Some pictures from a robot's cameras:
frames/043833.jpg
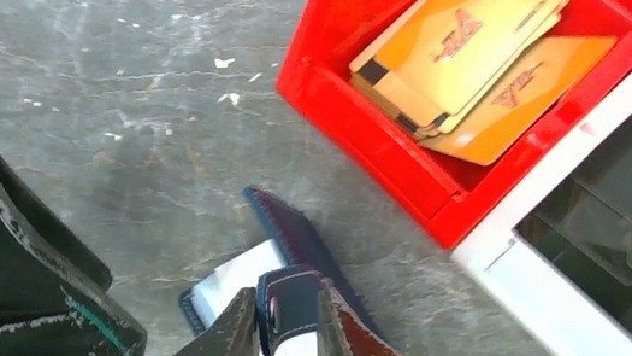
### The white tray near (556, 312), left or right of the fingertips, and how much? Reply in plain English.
Best guess: 10.9 centimetres to the right.

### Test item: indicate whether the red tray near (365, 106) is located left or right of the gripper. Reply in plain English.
Right, I think.

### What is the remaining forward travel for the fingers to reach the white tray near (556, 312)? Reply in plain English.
Close to 2.9 centimetres.

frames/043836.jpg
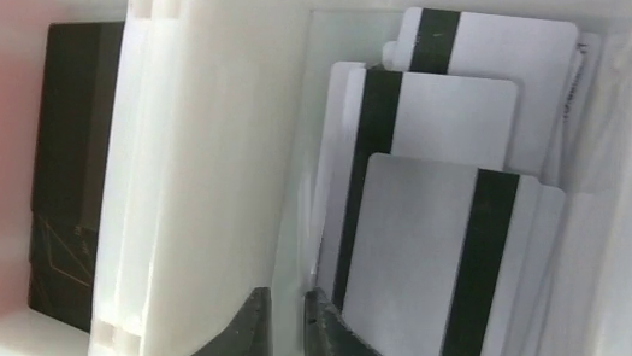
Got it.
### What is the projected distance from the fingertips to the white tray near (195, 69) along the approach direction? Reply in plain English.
It's 3.7 centimetres.

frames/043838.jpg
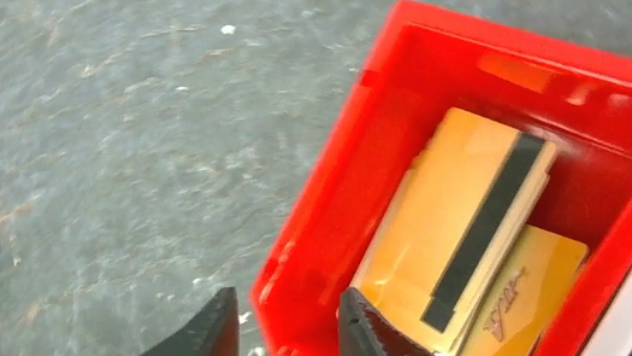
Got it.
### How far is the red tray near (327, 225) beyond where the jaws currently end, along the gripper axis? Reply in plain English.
7.1 centimetres.

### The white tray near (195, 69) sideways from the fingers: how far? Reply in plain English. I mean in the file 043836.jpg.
2.4 centimetres to the left to line up with the white tray near (195, 69).

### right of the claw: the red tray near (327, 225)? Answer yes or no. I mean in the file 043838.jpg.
yes

